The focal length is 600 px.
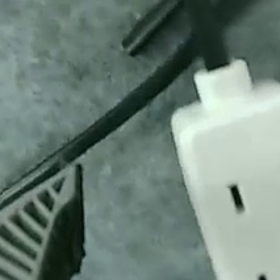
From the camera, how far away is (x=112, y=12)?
122mm

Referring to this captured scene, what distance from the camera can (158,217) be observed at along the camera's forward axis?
134 mm

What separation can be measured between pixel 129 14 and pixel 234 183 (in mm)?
41

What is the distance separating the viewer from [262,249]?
0.111 meters

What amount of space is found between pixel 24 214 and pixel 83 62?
0.036 m

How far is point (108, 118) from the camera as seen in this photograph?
123 mm

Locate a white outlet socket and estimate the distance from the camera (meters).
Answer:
(251, 201), 0.109 meters

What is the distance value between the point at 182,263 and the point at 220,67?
0.163ft

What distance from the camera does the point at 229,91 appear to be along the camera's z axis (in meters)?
0.108

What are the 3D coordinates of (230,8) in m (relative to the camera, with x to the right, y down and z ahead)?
(0.018, -0.027, 0.119)

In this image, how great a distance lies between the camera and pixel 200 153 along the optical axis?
0.107 meters

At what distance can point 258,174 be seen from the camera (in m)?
0.108

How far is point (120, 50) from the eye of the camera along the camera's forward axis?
0.406 feet

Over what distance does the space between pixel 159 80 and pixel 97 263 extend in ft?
0.147

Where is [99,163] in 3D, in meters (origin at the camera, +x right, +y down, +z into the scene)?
(-0.009, 0.005, 0.130)
